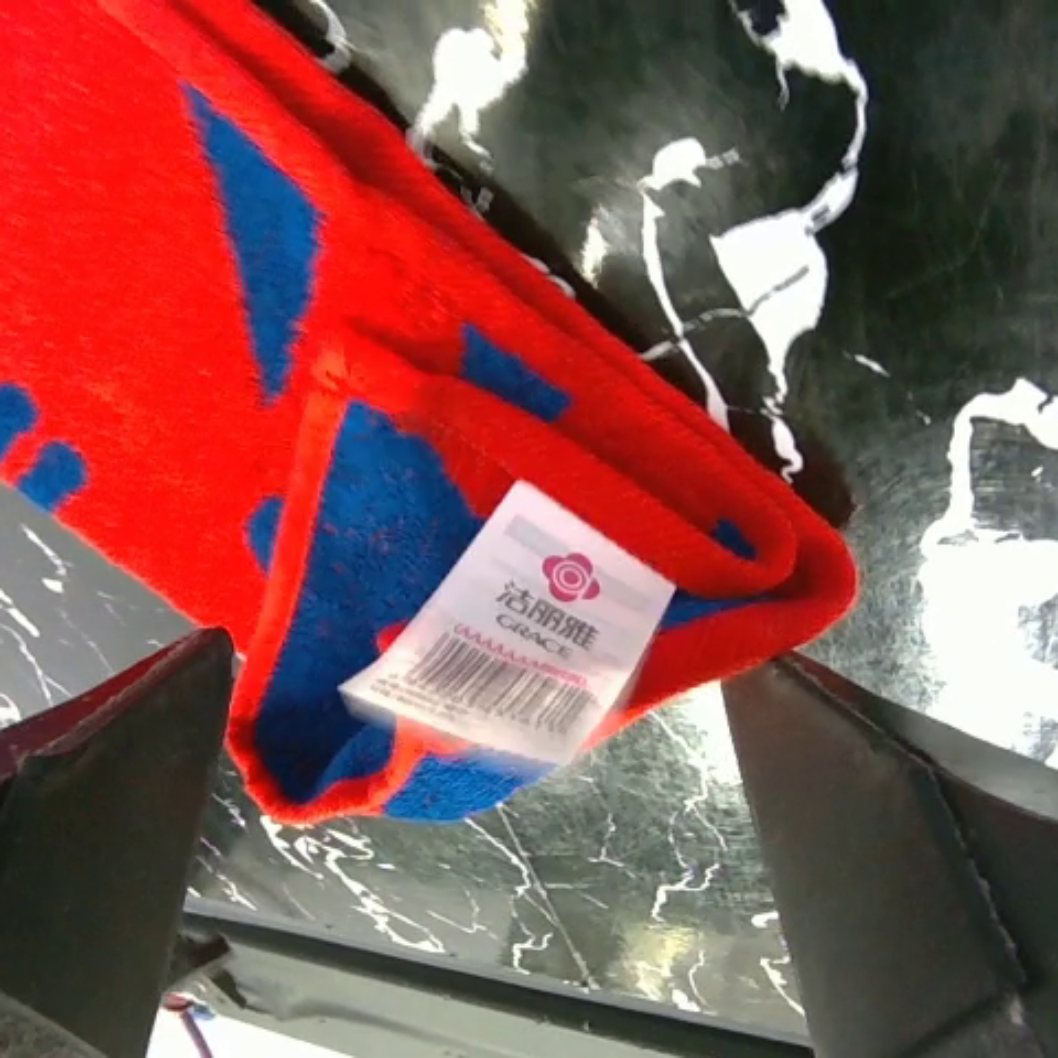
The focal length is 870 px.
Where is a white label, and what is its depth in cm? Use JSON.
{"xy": [527, 644], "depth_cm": 14.3}
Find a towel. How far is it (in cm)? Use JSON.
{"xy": [111, 241], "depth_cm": 14.5}
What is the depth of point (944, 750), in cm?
9.1
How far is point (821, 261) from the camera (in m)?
0.112
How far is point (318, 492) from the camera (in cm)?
16.0
